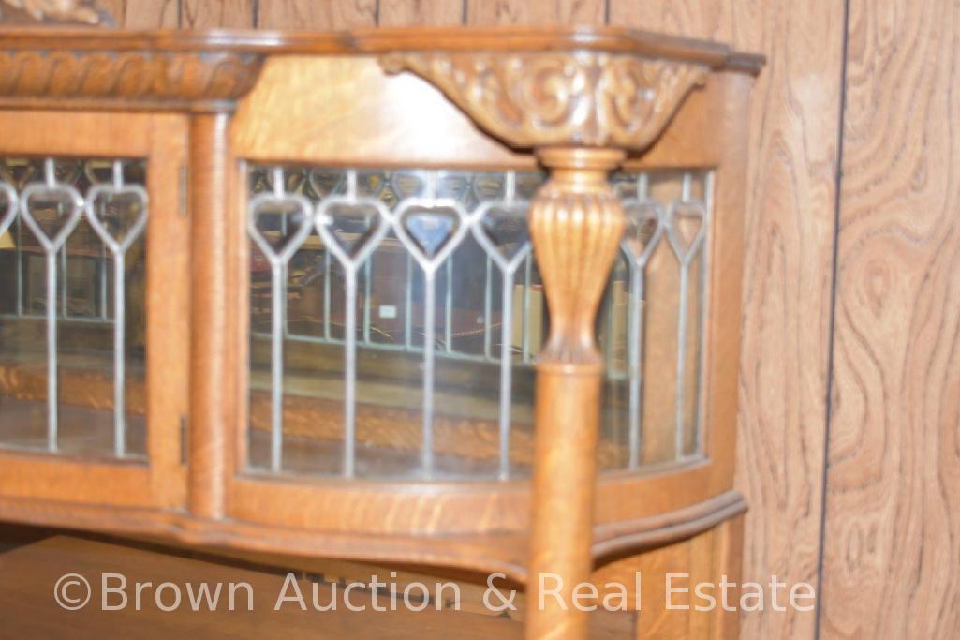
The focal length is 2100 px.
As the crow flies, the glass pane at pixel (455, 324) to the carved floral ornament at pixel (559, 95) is 0.8 feet.
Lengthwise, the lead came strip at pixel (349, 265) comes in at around 0.8 feet.
